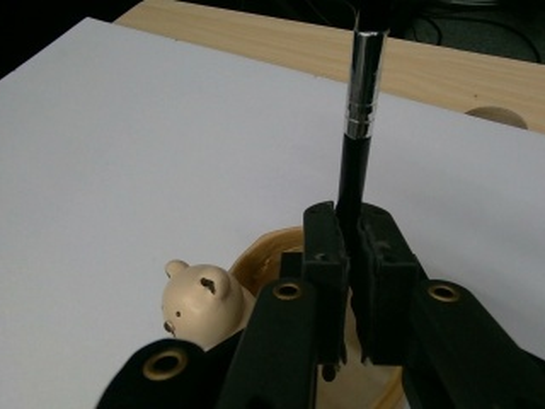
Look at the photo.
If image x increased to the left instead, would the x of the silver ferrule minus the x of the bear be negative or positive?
negative
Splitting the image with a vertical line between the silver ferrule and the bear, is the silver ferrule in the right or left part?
right
